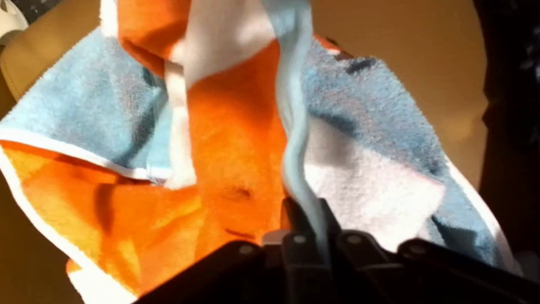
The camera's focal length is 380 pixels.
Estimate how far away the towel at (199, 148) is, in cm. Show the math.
True size ≈ 28.7 cm
Edge pixels: (2, 172), (427, 122)
Apparent size = √((427 − 2)² + (172 − 122)²) = 428 px
Depth = focal length × true size ÷ apparent size = 380 × 28.7 ÷ 428 = 25.5 cm
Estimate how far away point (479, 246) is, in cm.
28.9
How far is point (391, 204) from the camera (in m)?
0.22
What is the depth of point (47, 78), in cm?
27.7
